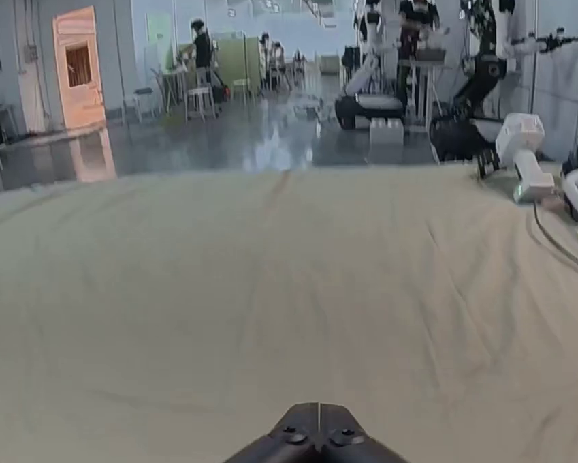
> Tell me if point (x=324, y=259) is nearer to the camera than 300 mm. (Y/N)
N.
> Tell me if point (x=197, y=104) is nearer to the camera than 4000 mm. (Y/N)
N.
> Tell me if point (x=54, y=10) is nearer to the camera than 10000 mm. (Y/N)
Y.
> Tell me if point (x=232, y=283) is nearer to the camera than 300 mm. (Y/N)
N.
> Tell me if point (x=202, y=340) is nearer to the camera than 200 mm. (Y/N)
N.
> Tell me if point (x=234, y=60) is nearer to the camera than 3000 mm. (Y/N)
N.
